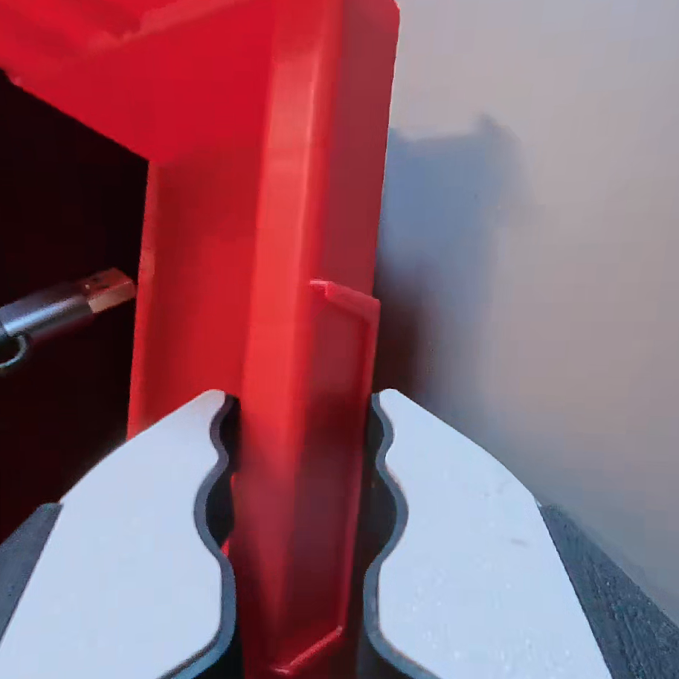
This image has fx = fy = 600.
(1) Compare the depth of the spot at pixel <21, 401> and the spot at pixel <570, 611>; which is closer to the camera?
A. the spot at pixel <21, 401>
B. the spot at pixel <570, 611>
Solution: B.
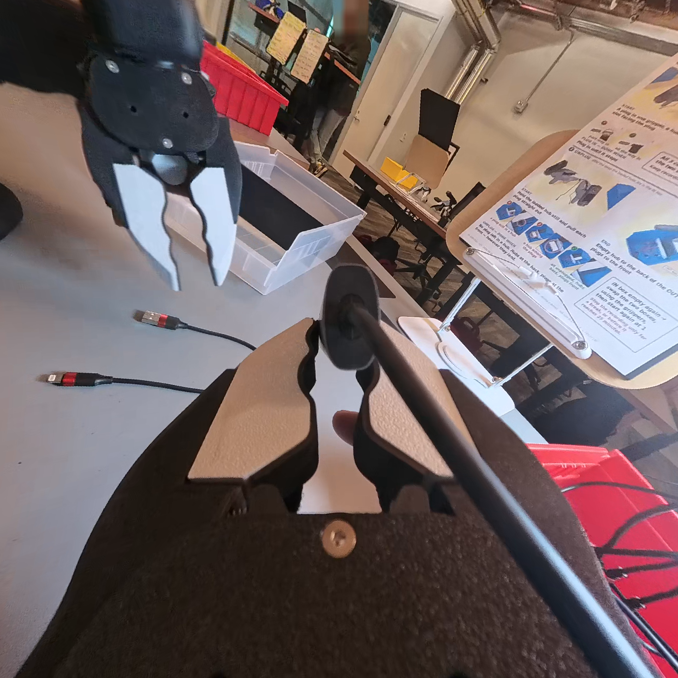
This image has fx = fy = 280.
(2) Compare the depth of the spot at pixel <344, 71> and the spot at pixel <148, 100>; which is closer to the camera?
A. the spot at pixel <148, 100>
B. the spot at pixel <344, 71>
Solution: A.
